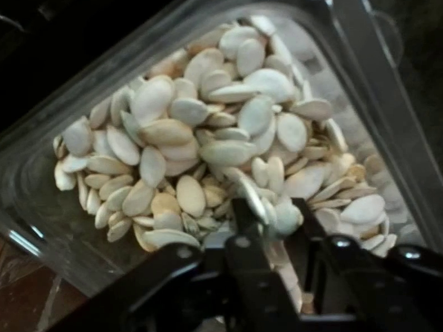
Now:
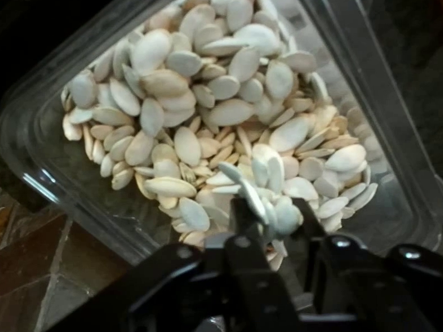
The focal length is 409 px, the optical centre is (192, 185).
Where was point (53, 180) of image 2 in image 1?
[38, 232]
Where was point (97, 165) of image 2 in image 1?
[92, 215]
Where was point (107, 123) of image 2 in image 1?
[103, 173]
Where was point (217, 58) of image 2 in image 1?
[225, 105]
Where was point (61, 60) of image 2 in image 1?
[50, 111]
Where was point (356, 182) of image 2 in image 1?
[374, 234]
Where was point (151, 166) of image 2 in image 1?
[150, 216]
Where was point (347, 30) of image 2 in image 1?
[373, 82]
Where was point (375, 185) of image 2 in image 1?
[394, 236]
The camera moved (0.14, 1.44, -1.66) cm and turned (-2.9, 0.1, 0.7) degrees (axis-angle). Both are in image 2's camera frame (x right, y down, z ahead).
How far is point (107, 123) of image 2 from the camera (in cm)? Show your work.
Match in image 1: (103, 173)
Lens distortion: small
Without the rotation = (103, 173) rotated by (2.9, -0.1, -0.7) degrees = (102, 153)
Parallax in y = 153 - 123 = 30 px
Pixels from centre = 153 - 185 = -32 px
Depth = (focal length · move down - pixels from centre · move ahead) / parallax = (409 · 1.44 - (-32) · (-1.66)) / 30 = (588.96 - 53.12) / 30 = 535.84 / 30 = 17.9 cm
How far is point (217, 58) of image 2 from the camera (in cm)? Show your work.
Match in image 1: (225, 105)
Lens distortion: small
Without the rotation = (225, 105) rotated by (2.9, -0.1, -0.7) degrees = (224, 83)
Parallax in y = 83 - 58 = 25 px
Pixels from centre = 83 - 185 = -102 px
Depth = (focal length · move down - pixels from centre · move ahead) / parallax = (409 · 1.44 - (-102) · (-1.66)) / 25 = (588.96 - 169.32) / 25 = 419.64 / 25 = 16.8 cm
